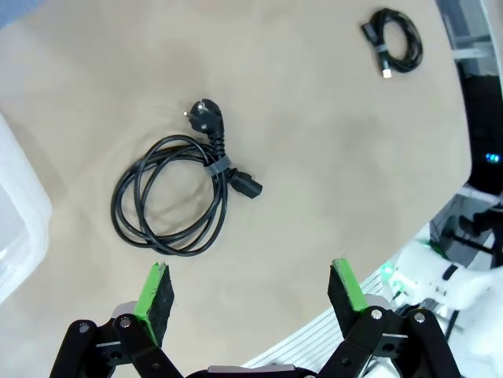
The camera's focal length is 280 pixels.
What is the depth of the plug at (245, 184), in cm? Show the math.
True span ≈ 4.2 cm
Opposite edges: (229, 176), (260, 191)
Apparent span = √((260 - 229)² + (191 - 176)²) = 34 px
Depth = focal length · true span / apparent span = 280 · 4.2 / 34 = 34.6 cm
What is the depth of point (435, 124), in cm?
49.8
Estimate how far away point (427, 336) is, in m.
0.077
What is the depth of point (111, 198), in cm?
29.6
